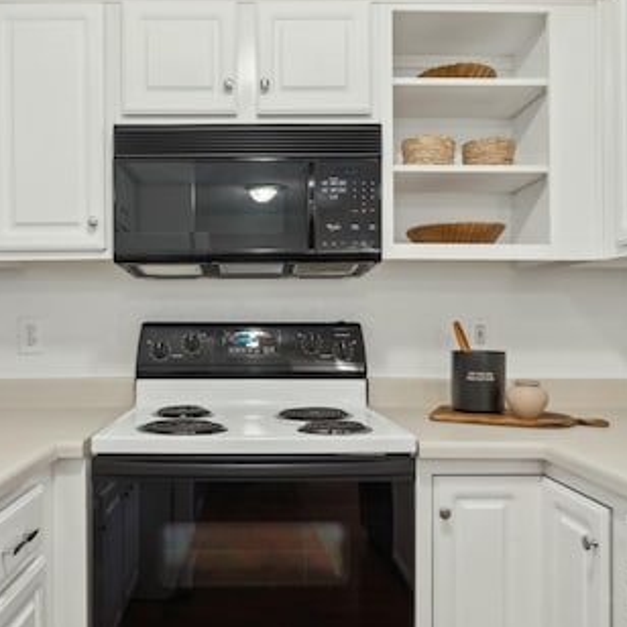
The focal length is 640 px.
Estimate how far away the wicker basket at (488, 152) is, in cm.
196.8
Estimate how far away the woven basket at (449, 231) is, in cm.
195.6
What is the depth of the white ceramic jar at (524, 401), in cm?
185.2
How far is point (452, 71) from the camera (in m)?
1.980
